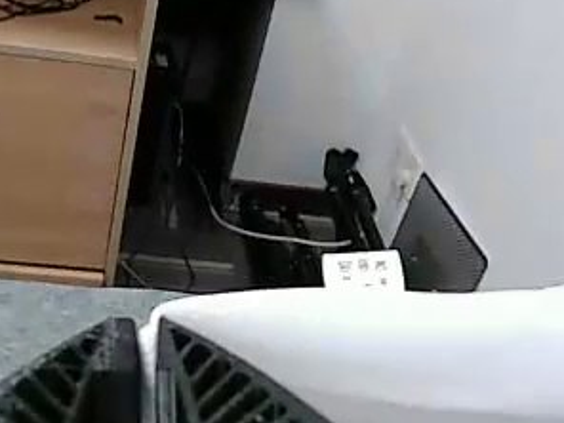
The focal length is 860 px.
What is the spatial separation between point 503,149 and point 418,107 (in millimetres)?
267

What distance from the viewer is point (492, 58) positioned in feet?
3.95

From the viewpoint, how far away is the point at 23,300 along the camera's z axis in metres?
0.64

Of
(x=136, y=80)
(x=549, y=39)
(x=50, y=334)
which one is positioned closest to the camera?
(x=50, y=334)

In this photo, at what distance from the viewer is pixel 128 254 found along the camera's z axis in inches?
65.97

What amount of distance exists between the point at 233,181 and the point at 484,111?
711 mm

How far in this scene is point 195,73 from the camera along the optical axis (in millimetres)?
1724

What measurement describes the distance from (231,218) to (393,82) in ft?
1.57

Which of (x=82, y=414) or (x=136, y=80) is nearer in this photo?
(x=82, y=414)

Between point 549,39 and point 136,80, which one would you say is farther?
point 136,80

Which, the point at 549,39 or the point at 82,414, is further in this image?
the point at 549,39

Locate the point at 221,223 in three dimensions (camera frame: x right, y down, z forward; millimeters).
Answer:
(-124, 26, 1801)

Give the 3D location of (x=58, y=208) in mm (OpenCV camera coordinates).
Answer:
(-382, -4, 1448)

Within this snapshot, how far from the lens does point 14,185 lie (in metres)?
1.41

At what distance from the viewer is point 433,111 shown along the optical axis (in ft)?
4.49

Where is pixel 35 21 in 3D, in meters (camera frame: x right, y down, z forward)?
(-0.402, -0.311, 1.376)

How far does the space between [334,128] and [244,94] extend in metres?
0.19

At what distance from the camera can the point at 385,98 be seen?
60.72 inches

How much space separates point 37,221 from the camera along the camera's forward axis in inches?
57.17

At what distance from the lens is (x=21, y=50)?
1284 mm

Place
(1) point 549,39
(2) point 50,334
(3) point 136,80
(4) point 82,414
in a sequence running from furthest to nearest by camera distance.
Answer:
1. (3) point 136,80
2. (1) point 549,39
3. (2) point 50,334
4. (4) point 82,414

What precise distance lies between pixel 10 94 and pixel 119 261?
1.475 ft

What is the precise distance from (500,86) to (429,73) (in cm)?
20.9
